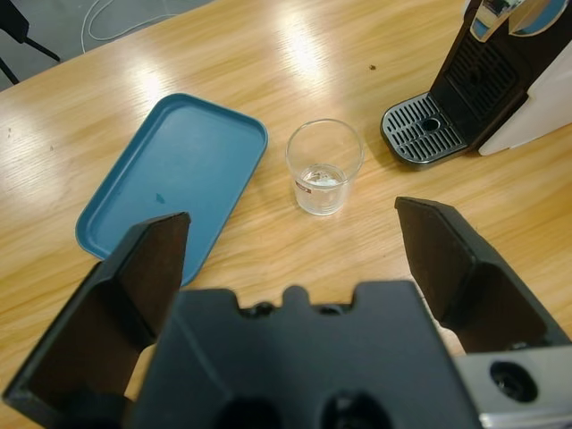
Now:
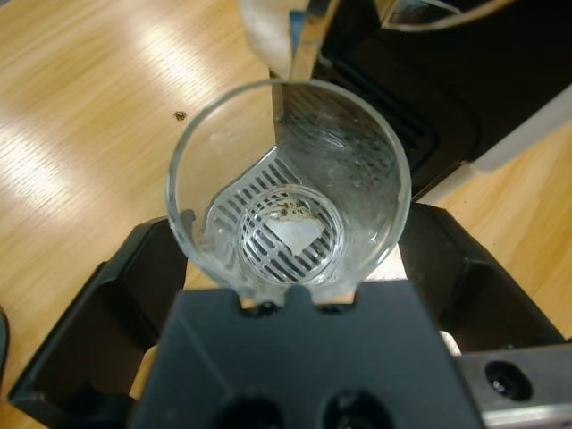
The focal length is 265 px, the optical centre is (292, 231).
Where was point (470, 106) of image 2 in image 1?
[527, 65]
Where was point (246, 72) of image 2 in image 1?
[417, 53]
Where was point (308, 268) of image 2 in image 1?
[428, 152]
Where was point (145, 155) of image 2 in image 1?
[349, 83]
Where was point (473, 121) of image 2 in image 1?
[527, 71]
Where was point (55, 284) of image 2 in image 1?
[292, 131]
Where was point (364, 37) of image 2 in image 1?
[499, 37]
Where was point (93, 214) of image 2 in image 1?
[316, 105]
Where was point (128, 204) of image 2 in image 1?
[335, 105]
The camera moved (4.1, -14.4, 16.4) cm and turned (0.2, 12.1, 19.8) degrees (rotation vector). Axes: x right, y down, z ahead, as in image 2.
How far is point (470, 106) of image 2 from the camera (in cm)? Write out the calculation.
Match in image 1: (527, 65)
Lens distortion: too large to triangulate
Depth by eye ≈ 6.4 cm
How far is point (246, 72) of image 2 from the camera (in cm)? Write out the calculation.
Match in image 1: (417, 53)
Lens distortion: small
Corrected for the turn = (417, 53) rotated by (-0.2, -12.1, -19.8) degrees = (293, 42)
Parallax in x = 293 - 246 = 47 px
Pixels from centre = 293 - 292 = 1 px
Depth = (focal length × move right - pixels from centre × move ahead) / parallax = (265 × 4.1 - 1 × 16.4) / 47 = (1086.5 - 16.4) / 47 = 1070.1 / 47 = 22.8 cm
